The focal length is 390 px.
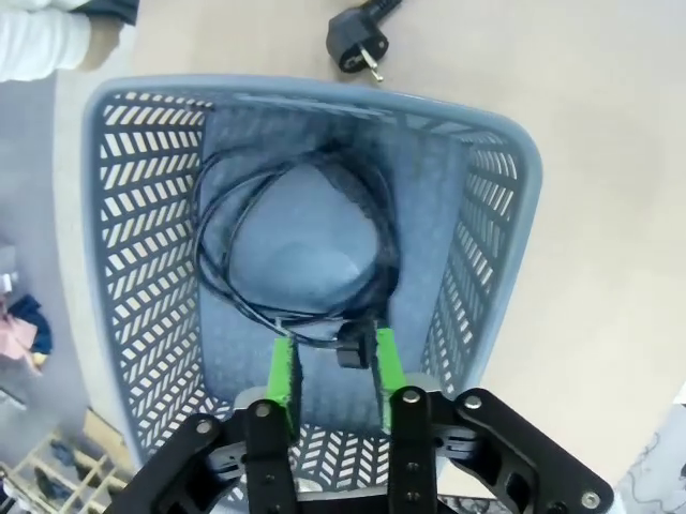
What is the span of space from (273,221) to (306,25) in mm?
152

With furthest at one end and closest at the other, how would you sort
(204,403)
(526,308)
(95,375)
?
(95,375)
(204,403)
(526,308)

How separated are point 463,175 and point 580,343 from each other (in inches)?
7.23

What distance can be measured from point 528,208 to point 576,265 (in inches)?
6.60

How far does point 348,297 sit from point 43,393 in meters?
2.756

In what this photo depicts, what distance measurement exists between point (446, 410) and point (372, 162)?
0.204 m

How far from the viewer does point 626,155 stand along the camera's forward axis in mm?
234

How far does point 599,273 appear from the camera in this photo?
0.886 feet

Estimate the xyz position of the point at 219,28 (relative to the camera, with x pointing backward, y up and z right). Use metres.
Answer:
(-0.252, 0.181, -0.097)

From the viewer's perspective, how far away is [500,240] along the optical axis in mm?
169

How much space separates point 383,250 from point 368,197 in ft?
0.136

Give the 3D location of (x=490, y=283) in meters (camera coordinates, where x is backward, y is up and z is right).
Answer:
(-0.175, -0.010, 0.069)

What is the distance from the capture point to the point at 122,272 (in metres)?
0.222

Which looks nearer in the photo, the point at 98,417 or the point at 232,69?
the point at 232,69

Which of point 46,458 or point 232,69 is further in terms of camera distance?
point 46,458

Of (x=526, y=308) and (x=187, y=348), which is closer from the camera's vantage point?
(x=526, y=308)

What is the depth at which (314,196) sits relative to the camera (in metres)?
0.288

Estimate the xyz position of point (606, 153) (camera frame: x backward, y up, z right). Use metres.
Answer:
(-0.238, 0.082, 0.196)

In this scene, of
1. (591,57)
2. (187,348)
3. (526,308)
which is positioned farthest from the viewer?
(187,348)

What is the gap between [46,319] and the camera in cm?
168.1

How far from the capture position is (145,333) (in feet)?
0.849

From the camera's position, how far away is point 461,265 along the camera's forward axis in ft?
0.795

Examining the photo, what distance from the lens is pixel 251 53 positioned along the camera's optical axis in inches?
10.11
